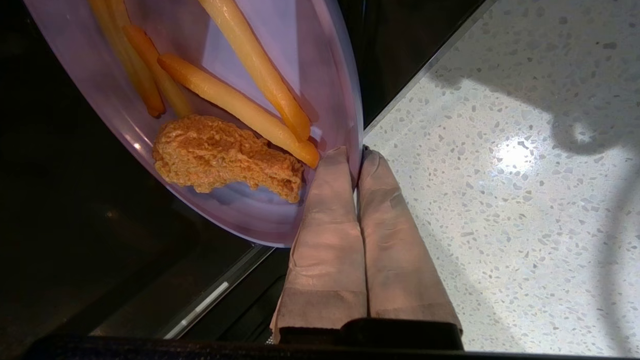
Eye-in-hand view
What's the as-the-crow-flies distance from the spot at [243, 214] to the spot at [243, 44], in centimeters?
10.0 cm

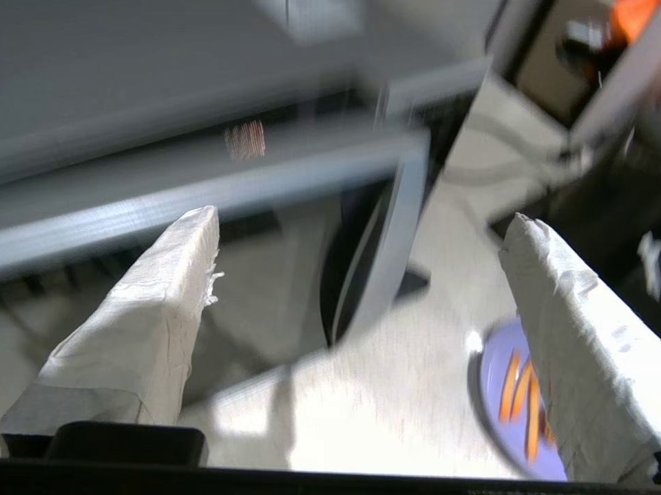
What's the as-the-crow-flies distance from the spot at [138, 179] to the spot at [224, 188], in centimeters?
4.0 cm

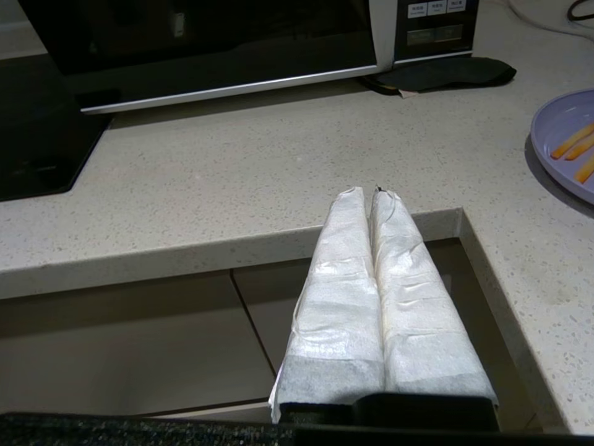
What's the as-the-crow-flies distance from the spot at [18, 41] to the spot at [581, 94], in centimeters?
91.7 cm

